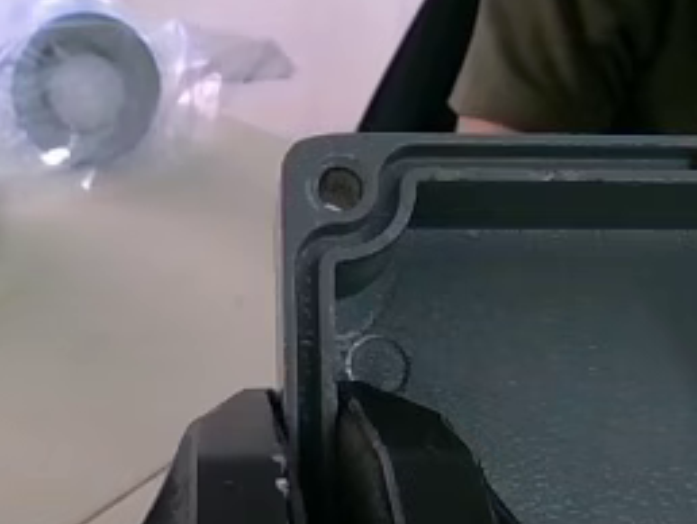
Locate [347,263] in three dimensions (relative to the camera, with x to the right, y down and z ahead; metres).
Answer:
(0.000, 0.000, 0.095)

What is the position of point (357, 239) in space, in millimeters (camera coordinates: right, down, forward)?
(1, -2, 97)

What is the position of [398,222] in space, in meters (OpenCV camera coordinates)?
(0.004, -0.003, 0.098)

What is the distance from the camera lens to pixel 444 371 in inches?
4.17

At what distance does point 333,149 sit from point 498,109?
2.968 feet

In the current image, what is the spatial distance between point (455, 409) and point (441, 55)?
111.1 cm

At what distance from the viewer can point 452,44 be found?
1.177 meters

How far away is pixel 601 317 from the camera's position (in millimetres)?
110

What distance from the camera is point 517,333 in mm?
108

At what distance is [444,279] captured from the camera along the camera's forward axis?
0.109 m

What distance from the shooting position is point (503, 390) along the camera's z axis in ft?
0.348

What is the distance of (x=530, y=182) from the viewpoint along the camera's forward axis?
0.335 ft

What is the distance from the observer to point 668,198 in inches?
4.19

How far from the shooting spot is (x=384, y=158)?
0.098 metres
